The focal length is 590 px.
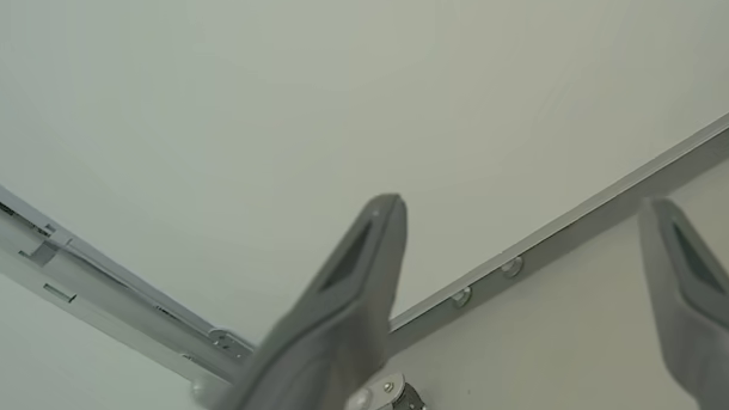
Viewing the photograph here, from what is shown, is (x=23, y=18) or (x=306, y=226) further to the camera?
(x=306, y=226)

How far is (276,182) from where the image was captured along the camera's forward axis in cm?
79.6

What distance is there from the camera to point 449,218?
79.5 centimetres

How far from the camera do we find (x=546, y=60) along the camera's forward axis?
641 millimetres

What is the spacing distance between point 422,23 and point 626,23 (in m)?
0.230

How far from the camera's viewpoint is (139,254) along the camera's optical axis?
0.899 m

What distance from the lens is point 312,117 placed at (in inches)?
28.82

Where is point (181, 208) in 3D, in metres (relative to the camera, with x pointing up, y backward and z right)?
(-0.003, -0.842, -0.234)

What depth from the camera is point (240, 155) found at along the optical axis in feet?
2.560

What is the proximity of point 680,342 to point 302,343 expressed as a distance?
0.178 ft

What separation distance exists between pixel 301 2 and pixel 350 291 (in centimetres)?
60.9

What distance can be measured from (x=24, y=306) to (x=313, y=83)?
0.410 m

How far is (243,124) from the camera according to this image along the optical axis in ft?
2.467

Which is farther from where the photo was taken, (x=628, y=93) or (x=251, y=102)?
(x=251, y=102)

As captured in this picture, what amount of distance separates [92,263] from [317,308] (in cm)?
88.6

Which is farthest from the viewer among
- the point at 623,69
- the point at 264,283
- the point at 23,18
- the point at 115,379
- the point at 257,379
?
the point at 264,283

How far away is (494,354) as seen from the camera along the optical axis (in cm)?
82.0

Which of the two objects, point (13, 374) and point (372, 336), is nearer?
point (372, 336)

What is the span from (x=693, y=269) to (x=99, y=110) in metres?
0.780

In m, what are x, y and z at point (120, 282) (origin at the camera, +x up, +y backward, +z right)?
(-0.106, -0.915, -0.331)

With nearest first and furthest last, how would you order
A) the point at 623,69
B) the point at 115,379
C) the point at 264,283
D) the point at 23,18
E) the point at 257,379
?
the point at 257,379 → the point at 623,69 → the point at 23,18 → the point at 115,379 → the point at 264,283

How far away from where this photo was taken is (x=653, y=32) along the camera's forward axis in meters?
0.600

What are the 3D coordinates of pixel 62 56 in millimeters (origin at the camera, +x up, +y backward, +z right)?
(168, -729, -332)
